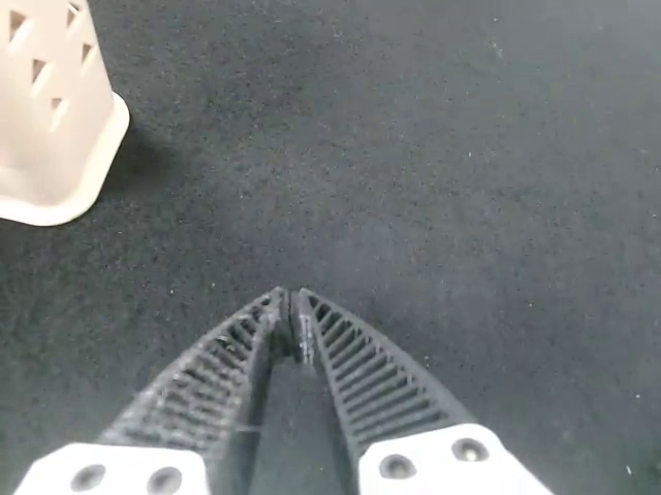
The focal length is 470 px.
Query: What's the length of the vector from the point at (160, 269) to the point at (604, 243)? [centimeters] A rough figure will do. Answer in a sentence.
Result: The direct distance between the point at (160, 269) and the point at (604, 243) works out to 20 cm.
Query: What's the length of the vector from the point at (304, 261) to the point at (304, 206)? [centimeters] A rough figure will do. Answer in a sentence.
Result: The direct distance between the point at (304, 261) and the point at (304, 206) works out to 3 cm.
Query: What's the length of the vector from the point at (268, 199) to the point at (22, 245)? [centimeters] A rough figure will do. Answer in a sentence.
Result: The direct distance between the point at (268, 199) and the point at (22, 245) works out to 10 cm.
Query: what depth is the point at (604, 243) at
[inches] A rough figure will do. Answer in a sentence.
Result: The camera sees the point at (604, 243) at a depth of 9 in.
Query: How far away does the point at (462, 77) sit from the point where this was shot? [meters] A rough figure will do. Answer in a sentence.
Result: In camera coordinates, the point at (462, 77) has a depth of 0.26 m.
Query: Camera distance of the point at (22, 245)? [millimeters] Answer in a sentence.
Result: The camera sees the point at (22, 245) at a depth of 181 mm.
